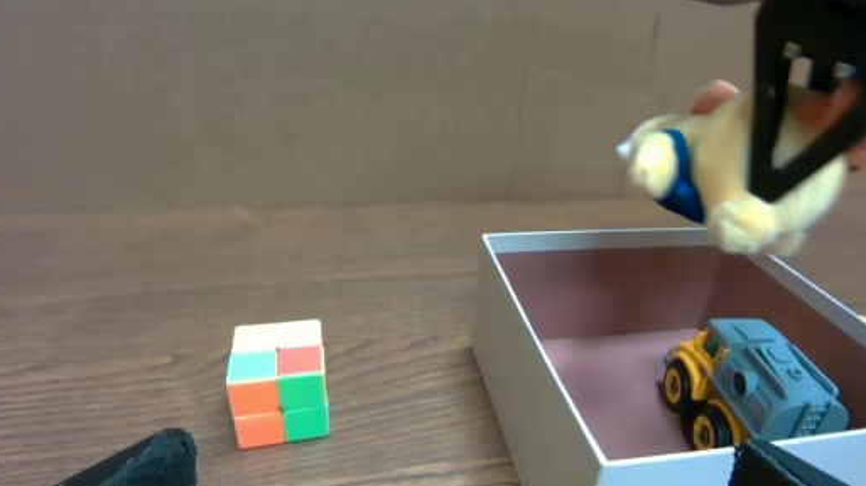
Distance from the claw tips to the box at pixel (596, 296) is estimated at 0.322 metres.
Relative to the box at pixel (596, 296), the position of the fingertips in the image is lower.
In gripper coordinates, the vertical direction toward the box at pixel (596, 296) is down.
